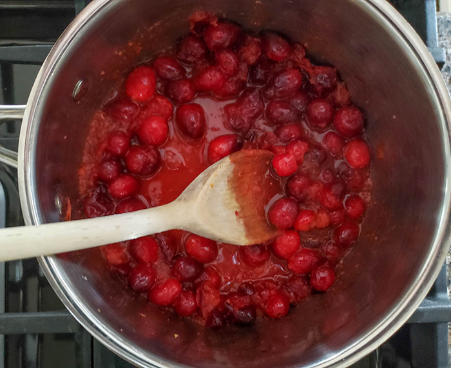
Input: Does the cranberry at (140,84) fall at a range of less than 700 millimetres from the camera? Answer in JSON.
Output: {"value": true}
Input: What's the range from the camera to the spot at (71,192) (mm)? Answer in JSON.
Output: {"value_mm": 312}
Input: At what distance from the camera does the spot at (221,31) appear (mm)? Answer in JSON.
Output: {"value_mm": 315}
Input: So how far is the spot at (113,153) from the cranberry at (140,84) (mm)? Answer in JSON.
Output: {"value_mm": 38}
Input: How far is the spot at (194,97) from where the picture was taken (mm)? Answer in JSON.
Output: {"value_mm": 334}
